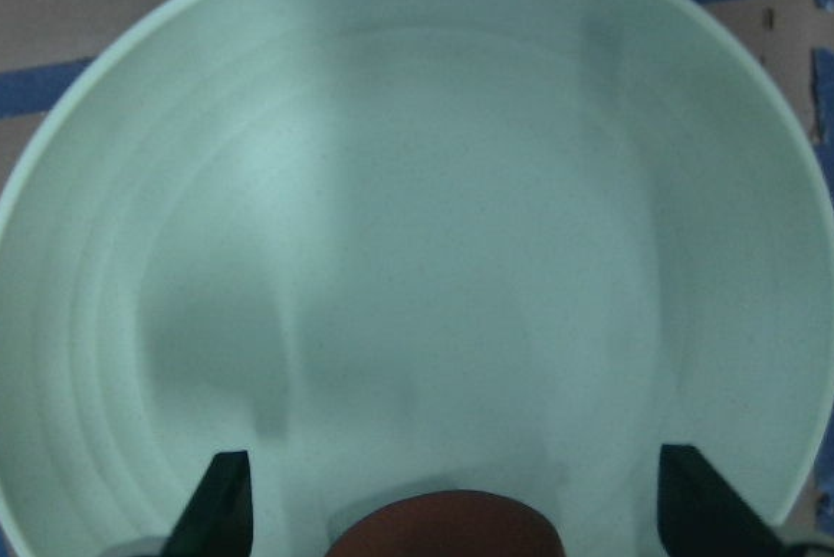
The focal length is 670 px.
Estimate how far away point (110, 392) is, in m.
0.16
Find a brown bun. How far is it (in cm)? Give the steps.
Position in the image: (443, 537)
Opposite edges: (348, 530), (555, 530)
Size in pixels = 555 - 348 = 207 px
Physical size ~ 5.3 cm
Depth = focal length * physical size / size in pixels = 670 * 5.3 / 207 = 17.2 cm
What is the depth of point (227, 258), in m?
0.16
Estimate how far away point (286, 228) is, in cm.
16.2
